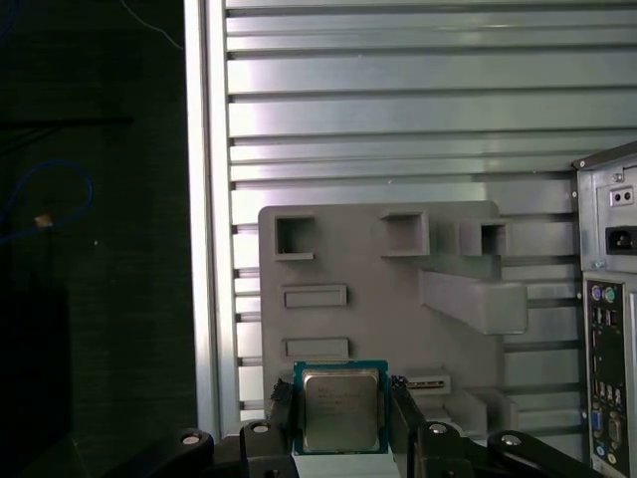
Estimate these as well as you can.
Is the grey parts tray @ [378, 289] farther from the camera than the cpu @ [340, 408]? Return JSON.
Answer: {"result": true}
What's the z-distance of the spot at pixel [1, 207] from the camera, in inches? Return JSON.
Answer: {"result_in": 46.3}
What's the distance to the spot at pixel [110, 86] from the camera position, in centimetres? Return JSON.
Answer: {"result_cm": 119.6}
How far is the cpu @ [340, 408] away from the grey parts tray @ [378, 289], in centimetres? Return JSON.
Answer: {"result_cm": 21.3}
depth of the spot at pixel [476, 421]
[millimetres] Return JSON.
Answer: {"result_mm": 324}
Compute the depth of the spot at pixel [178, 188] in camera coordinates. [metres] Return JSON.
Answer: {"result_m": 1.201}
